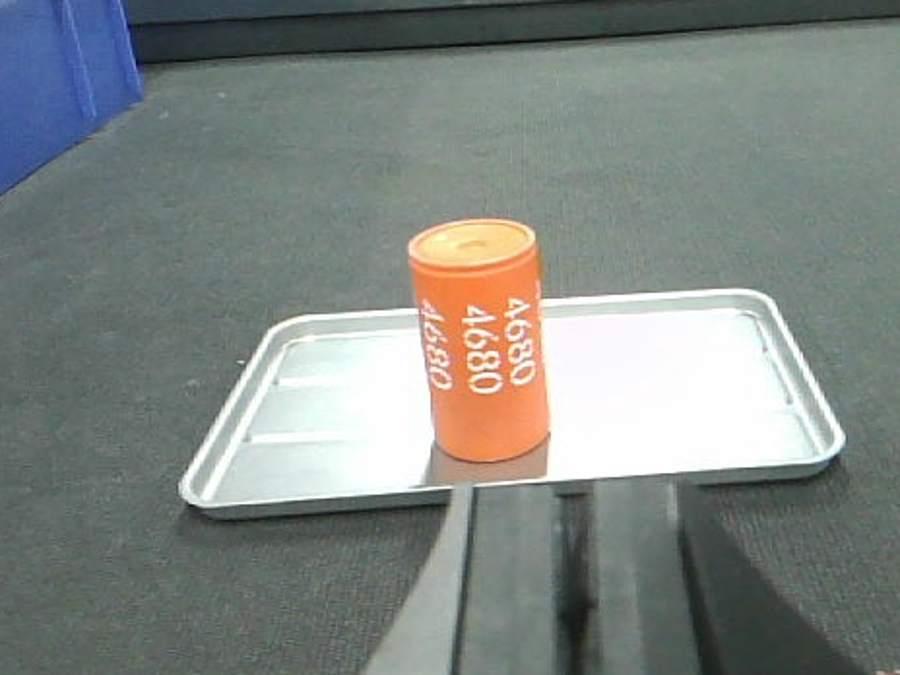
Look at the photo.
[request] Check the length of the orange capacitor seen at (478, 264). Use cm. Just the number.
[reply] 9.1
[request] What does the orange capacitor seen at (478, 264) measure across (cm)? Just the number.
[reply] 4.2
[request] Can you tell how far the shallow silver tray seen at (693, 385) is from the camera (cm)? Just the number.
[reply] 40.0
